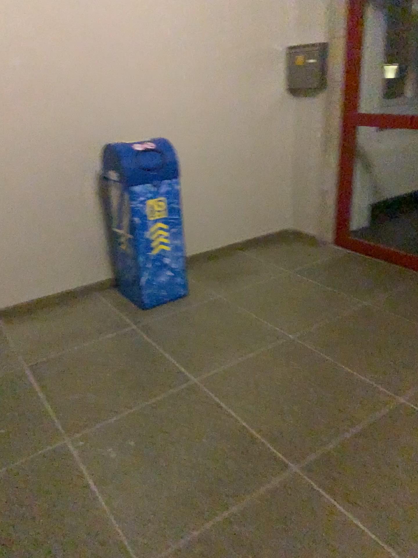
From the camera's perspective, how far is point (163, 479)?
1791 millimetres

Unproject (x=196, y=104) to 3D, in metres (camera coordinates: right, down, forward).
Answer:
(-0.09, -1.27, 3.48)

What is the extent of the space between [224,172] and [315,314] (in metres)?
1.48

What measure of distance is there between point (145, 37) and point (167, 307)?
73.3 inches

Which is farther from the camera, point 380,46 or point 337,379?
point 380,46

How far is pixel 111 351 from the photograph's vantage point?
2.67 meters

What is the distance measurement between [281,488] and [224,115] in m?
2.79

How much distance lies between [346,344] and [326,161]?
196 centimetres

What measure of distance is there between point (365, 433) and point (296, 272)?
175 cm

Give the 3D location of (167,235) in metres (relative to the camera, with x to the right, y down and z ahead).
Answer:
(-0.27, -0.25, 3.11)

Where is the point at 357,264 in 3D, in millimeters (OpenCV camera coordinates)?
(1181, -72, 3658)

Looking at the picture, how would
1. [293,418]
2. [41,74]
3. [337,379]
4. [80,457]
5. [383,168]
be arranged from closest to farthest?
[80,457], [293,418], [337,379], [41,74], [383,168]

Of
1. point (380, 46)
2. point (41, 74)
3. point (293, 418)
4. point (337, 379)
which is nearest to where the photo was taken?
point (293, 418)

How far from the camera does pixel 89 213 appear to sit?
327 centimetres

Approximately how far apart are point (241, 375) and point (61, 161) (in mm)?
1842

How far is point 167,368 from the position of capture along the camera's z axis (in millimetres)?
2484

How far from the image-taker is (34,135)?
2.94 metres

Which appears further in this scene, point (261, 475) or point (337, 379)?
point (337, 379)

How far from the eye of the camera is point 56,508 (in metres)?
1.71

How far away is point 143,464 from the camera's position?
1873 mm

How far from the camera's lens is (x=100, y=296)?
3.36 meters

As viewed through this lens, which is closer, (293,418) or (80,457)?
(80,457)

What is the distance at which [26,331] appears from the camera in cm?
292
